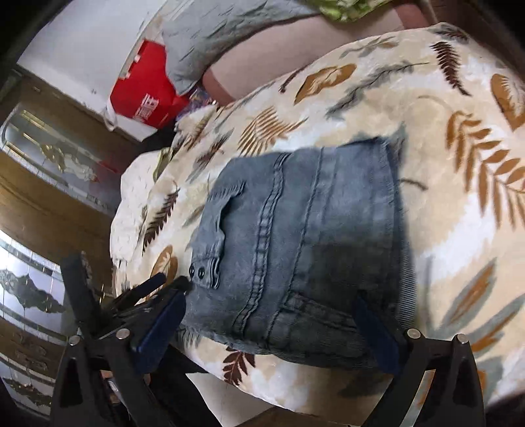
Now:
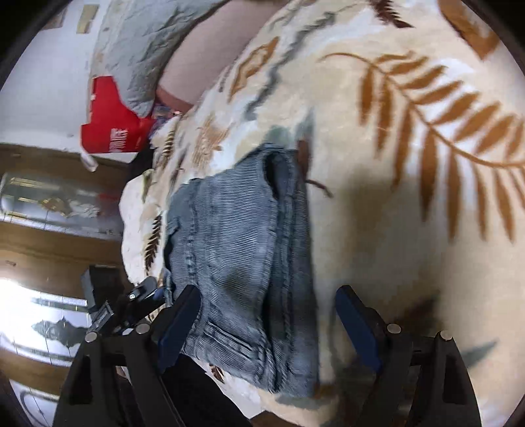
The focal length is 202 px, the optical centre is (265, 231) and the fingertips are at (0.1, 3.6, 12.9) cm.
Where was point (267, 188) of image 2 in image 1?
[387, 171]
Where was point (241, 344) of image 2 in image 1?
[347, 316]
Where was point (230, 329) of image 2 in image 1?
[328, 302]
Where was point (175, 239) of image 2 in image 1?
[239, 201]
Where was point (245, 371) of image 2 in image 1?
[349, 349]
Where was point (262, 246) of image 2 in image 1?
[381, 214]
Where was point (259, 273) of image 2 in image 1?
[379, 237]
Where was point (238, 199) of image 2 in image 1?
[352, 173]
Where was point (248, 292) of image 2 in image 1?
[365, 255]
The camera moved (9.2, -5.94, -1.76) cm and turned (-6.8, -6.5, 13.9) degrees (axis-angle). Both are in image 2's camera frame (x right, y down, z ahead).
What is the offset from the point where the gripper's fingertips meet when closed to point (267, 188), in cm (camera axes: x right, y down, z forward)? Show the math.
In image 1: (387, 171)
Lens distortion: too large to triangulate
Depth ≈ 13.3 cm
Right of the camera = (x - centre x) · depth / focal length = (267 - 265) · 13.3 / 202 = 0.1 cm
Down from the camera = (y - centre y) · depth / focal length = (188 - 231) · 13.3 / 202 = -2.8 cm
Offset = (right, down, depth) - fingertips = (0.1, -2.8, 13.3) - (0.1, 3.6, 12.9) = (0.0, -6.4, 0.4) cm
Would closing now pinch that exact spot? no
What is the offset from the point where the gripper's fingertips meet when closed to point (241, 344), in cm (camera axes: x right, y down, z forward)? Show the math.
In image 1: (347, 316)
Lens distortion: too large to triangulate
Depth ≈ 13.4 cm
Right of the camera ≈ -1.8 cm
Down from the camera ≈ 8.4 cm
Offset = (right, down, depth) - fingertips = (-1.8, 8.4, 13.4) - (0.1, 3.6, 12.9) = (-1.9, 4.8, 0.5) cm
Would closing now pinch that exact spot? no
